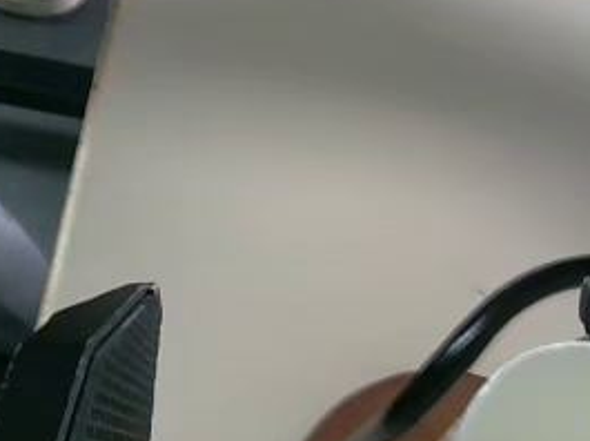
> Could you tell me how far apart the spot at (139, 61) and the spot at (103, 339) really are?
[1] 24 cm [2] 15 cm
1
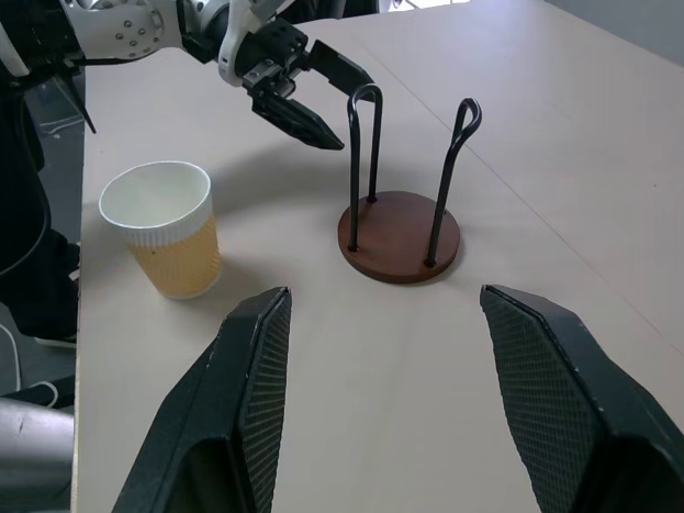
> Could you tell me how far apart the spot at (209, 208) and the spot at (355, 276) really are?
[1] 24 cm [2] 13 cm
2
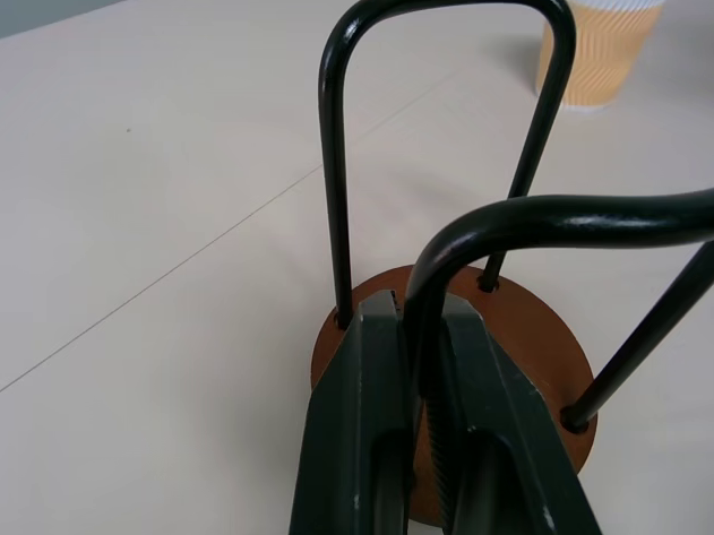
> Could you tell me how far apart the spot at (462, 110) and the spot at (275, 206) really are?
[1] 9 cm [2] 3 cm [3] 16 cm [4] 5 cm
3
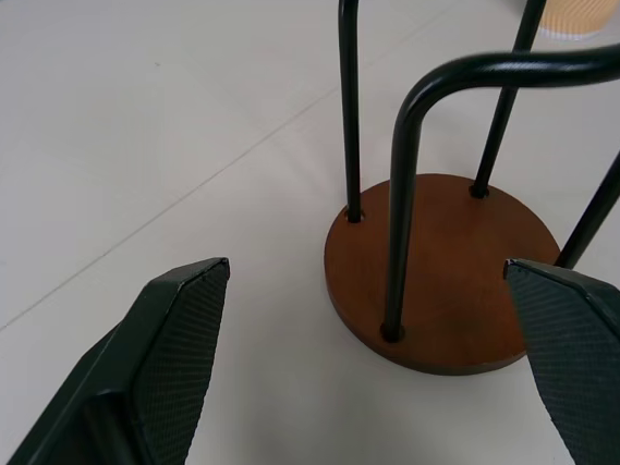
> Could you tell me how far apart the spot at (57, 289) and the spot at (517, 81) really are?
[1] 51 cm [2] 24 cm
2
